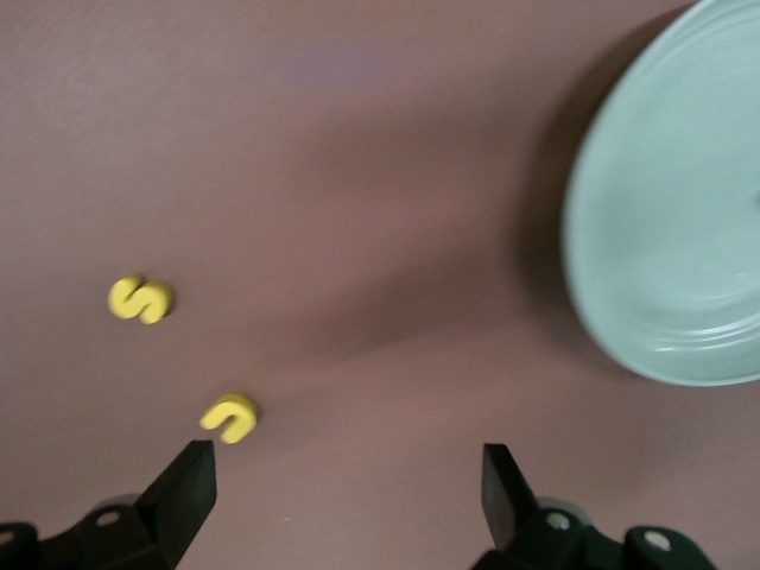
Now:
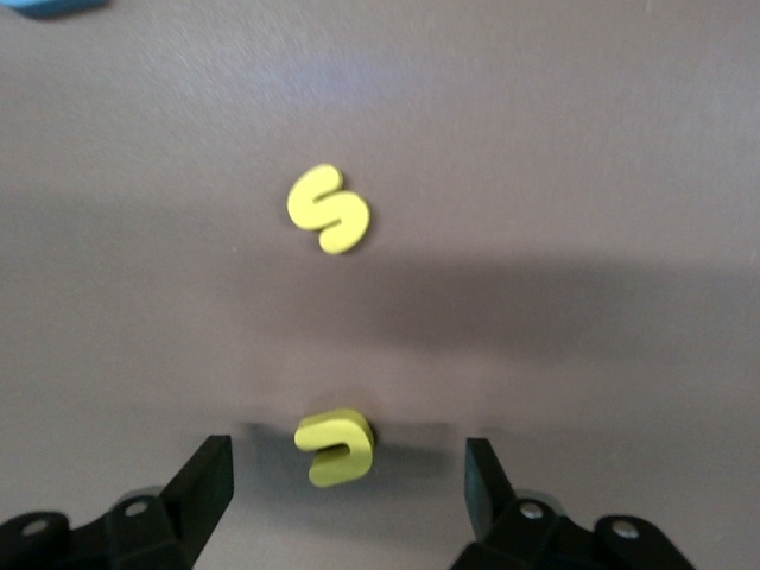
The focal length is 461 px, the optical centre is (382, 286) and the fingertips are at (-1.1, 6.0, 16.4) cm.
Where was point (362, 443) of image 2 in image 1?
[243, 411]
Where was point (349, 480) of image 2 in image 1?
[246, 434]
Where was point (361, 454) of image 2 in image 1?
[246, 417]
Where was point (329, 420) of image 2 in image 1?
[218, 405]
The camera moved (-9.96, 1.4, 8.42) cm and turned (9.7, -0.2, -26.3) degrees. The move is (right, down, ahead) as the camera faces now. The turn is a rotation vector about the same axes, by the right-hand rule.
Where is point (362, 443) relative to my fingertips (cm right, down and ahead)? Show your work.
In image 1: (243, 411)
Lens distortion: small
Corrected for the turn = (243, 411) rotated by (-9.7, 0.2, 26.3) degrees = (177, 416)
Shift in x = 177 - 362 = -185 px
Pixels from centre = 177 - 382 = -205 px
Depth = (focal length * move right - pixels from centre * move ahead) / shift = (461 * (-9.96) - (-205) * 8.42) / (-185) = (-4591.56 - (-1726.1)) / (-185) = -2865.46 / (-185) = 15.5 cm
Right of the camera = (x - centre x) * depth / focal length = (362 - 382) * 15.5 / 461 = -0.7 cm
Down from the camera = (y - centre y) * depth / focal length = (443 - 286) * 15.5 / 461 = 5.3 cm
From the fingertips = (right, down, depth) - fingertips = (-0.7, 5.3, 15.5) - (-1.1, 6.0, 16.4) = (0.4, -0.7, -0.9) cm
Is that point where the fingertips would close? yes
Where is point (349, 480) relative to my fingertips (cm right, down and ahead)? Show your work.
In image 1: (246, 434)
Lens distortion: small
Corrected for the turn = (246, 434) rotated by (-9.7, 0.2, 26.3) degrees = (167, 440)
Shift in x = 167 - 349 = -182 px
Pixels from centre = 167 - 382 = -215 px
Depth = (focal length * move right - pixels from centre * move ahead) / shift = (461 * (-9.96) - (-215) * 8.42) / (-182) = (-4591.56 - (-1810.3)) / (-182) = -2781.26 / (-182) = 15.3 cm
Right of the camera = (x - centre x) * depth / focal length = (349 - 382) * 15.3 / 461 = -1.1 cm
Down from the camera = (y - centre y) * depth / focal length = (480 - 286) * 15.3 / 461 = 6.4 cm
From the fingertips = (right, down, depth) - fingertips = (-1.1, 6.4, 15.3) - (-1.1, 6.0, 16.4) = (0.0, 0.4, -1.1) cm
Is that point where the fingertips would close? yes
